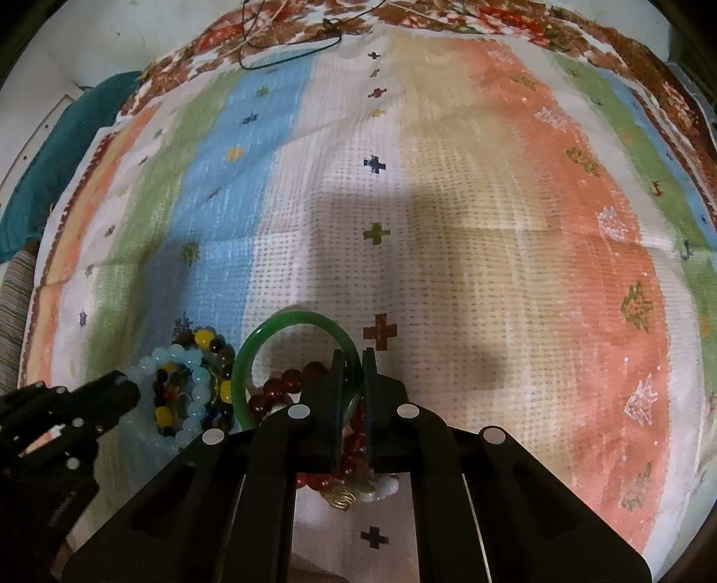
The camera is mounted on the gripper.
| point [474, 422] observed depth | 12 cm |
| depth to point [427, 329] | 14 cm |
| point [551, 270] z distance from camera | 14 cm |
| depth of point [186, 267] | 18 cm |
